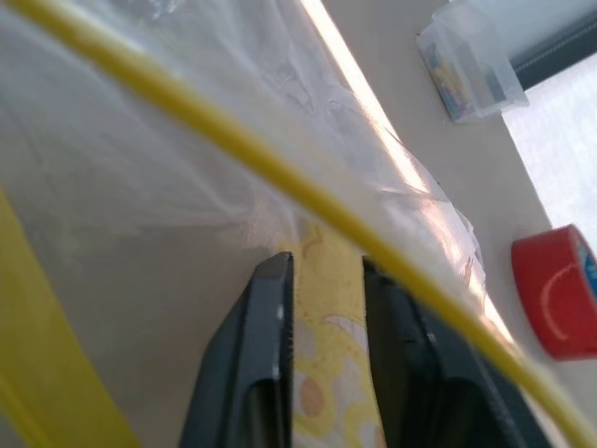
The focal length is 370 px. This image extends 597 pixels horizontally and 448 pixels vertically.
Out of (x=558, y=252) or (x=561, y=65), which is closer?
(x=558, y=252)

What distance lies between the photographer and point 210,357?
0.063m

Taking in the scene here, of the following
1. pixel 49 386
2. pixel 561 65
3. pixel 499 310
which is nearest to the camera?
pixel 49 386

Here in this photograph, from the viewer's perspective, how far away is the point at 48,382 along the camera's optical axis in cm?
7.3

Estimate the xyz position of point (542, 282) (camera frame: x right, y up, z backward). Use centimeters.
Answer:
(21.0, -5.0, -30.6)

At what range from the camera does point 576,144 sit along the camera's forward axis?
2.136 feet

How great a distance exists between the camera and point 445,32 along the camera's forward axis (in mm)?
325

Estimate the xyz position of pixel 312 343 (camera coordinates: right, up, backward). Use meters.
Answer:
(0.005, -0.033, -0.101)

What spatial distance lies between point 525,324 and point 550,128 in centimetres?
53.4

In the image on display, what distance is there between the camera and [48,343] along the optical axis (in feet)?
0.250

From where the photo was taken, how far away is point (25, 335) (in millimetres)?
75

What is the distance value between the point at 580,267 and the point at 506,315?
3.12 inches

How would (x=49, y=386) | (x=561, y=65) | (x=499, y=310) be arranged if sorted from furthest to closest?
(x=561, y=65), (x=499, y=310), (x=49, y=386)

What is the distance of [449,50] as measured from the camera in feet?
1.082

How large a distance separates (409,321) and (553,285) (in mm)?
306

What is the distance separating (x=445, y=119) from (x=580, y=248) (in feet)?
0.536

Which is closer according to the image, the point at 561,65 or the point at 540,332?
the point at 540,332

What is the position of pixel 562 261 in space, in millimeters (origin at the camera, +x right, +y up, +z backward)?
(222, -32, -300)

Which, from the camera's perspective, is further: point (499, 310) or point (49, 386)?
point (499, 310)

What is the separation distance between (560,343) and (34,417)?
1.202 feet

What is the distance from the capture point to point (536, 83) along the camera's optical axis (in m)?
0.667

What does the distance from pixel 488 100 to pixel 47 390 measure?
1.268ft

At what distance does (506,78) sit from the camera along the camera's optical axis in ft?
1.243
